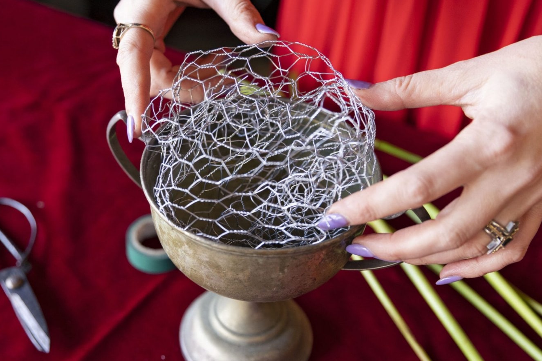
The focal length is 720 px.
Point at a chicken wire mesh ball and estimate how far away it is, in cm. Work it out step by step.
Position in the image: (257, 145)
Edges: (151, 152), (372, 133)
Apparent span = √((372 − 151)² + (152 − 133)²) = 222 px
Physical span ≈ 16.1 cm
Depth = focal length × physical span ÷ apparent span = 720 × 16.1 ÷ 222 = 52.2 cm
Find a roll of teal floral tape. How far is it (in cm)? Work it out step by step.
Position in the image: (143, 251)
Edges: (133, 222), (157, 273)
Apparent span = √((157 − 133)² + (273 − 222)²) = 56 px
Physical span ≈ 4.8 cm
Depth = focal length × physical span ÷ apparent span = 720 × 4.8 ÷ 56 = 61.7 cm
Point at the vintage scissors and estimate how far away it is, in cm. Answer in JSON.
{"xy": [4, 275], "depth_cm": 59.4}
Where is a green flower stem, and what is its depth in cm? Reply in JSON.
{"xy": [449, 322], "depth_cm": 57.2}
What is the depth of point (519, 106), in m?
0.440
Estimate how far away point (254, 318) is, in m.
0.568
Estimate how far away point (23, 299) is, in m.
0.574
